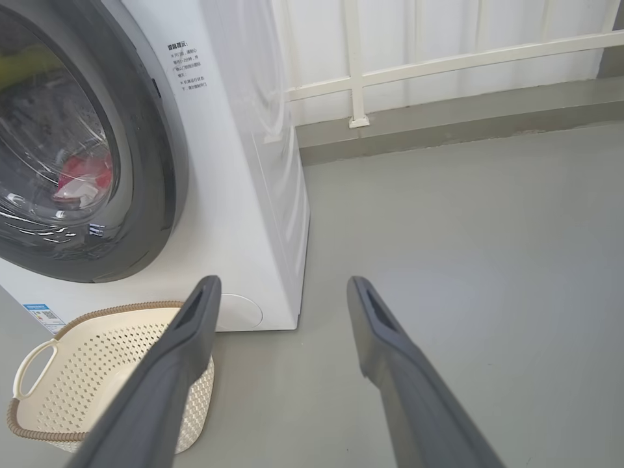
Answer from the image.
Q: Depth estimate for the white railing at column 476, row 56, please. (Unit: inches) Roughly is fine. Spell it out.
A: Forty inches.
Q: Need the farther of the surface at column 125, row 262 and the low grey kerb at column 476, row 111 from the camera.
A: The low grey kerb at column 476, row 111.
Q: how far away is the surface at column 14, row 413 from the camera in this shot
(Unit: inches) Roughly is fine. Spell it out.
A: Fifteen inches.
